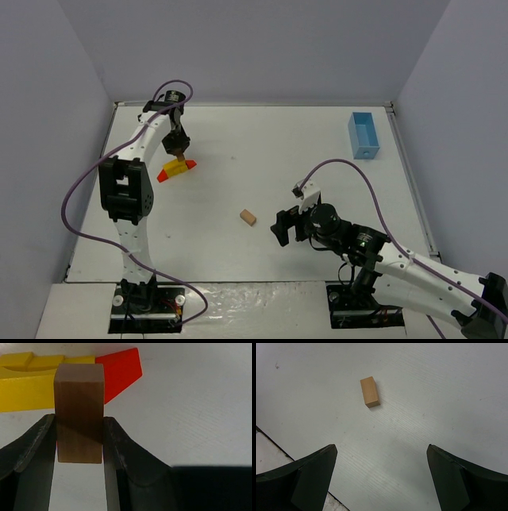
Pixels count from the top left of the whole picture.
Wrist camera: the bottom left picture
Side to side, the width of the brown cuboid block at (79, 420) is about 25 mm.
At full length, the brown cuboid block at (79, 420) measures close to 55 mm.
